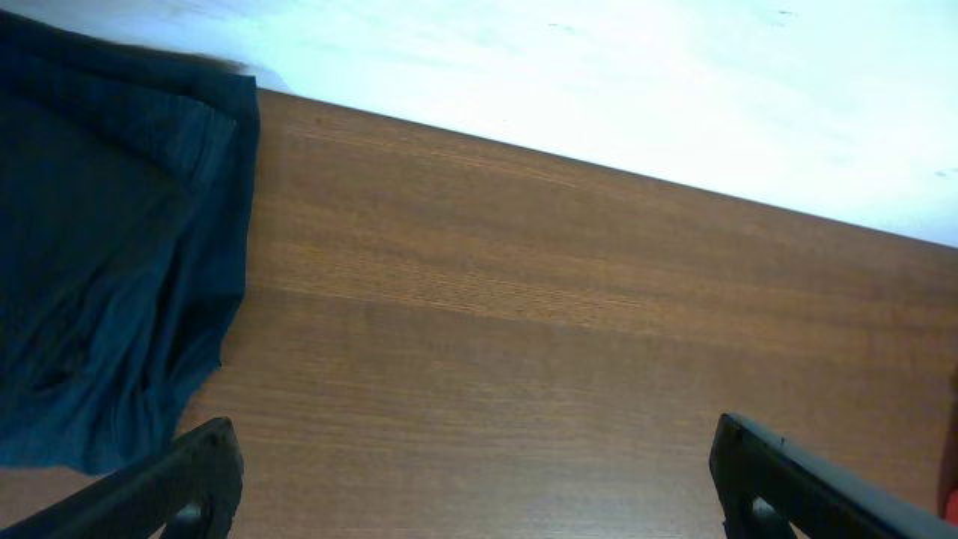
How much reach is still needed along the approach axis to get level with the cloth at column 130, row 122? Roughly is fine.

231 mm.

Determine the lateral and vertical displacement of the end effector required to align it with the cloth at column 130, row 122 in the end effector's frame. Roughly is fine.

Left 213 mm, then up 25 mm.

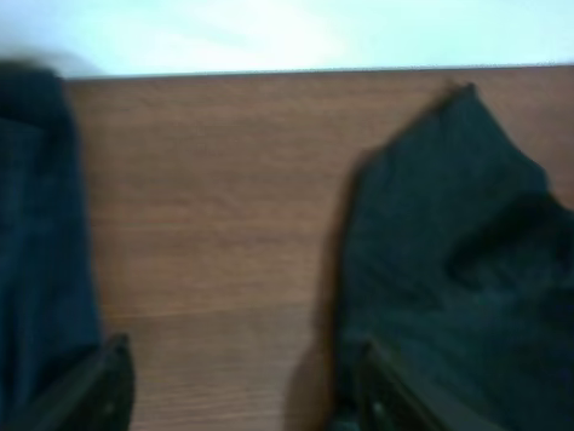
How much reach is still needed along the approach axis to get level with the navy garment at column 470, row 292? Roughly is fine.

135 mm.

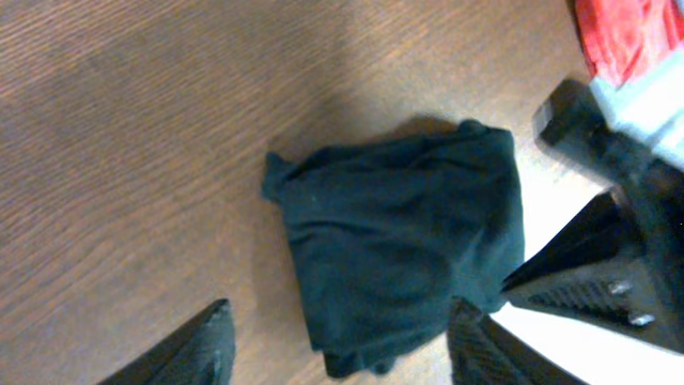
How much reach is still needed along the approach axis to get level with the cloth at column 402, row 208? Roughly is fine.

127 mm.

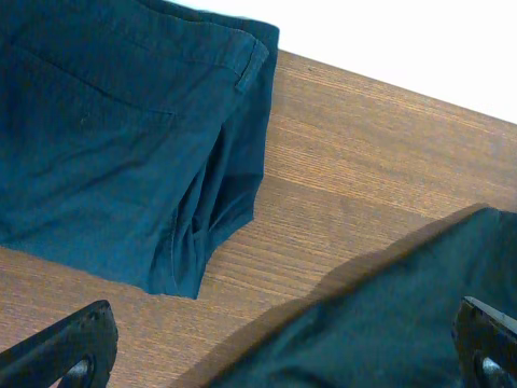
How much reach is still needed along the approach axis to get level with the navy garment at column 108, row 92? Roughly is fine.

221 mm.

